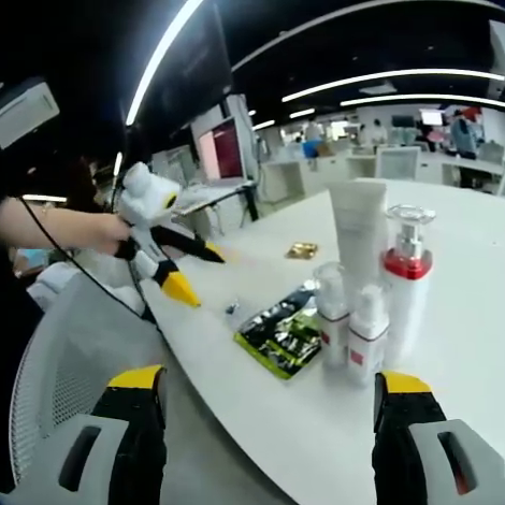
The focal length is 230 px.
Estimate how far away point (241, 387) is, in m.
0.23
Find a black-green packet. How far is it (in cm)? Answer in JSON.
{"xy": [280, 328], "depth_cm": 30.0}
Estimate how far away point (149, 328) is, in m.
0.36
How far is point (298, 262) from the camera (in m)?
0.45
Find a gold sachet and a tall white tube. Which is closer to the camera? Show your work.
Gold sachet: pixel (301, 250), depth ≈ 49.5 cm
Tall white tube: pixel (358, 231), depth ≈ 17.7 cm
Comparison: 17.7 < 49.5
Closer to the camera: tall white tube
